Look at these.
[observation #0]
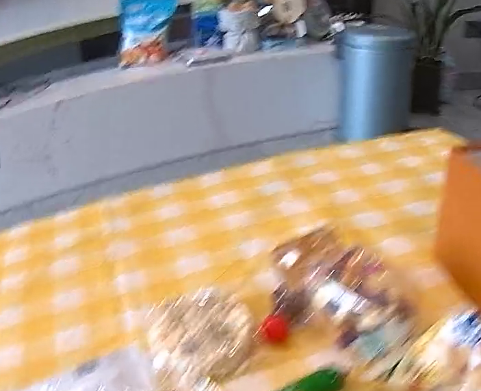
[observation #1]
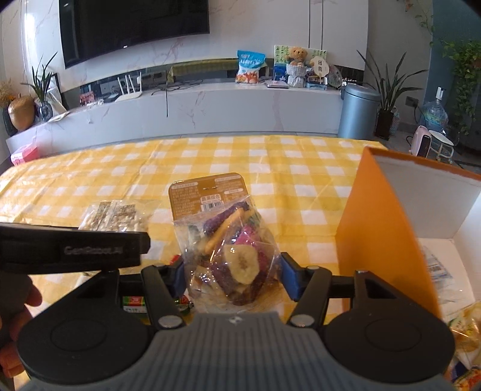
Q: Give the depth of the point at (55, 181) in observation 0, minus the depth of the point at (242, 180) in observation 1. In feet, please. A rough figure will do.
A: 5 feet
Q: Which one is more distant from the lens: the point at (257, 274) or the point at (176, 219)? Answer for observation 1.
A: the point at (176, 219)
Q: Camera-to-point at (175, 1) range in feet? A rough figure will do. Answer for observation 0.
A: ~6 feet
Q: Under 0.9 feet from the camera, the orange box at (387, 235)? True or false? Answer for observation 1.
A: true
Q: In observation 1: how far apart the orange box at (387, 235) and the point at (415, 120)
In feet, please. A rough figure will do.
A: ~8 feet
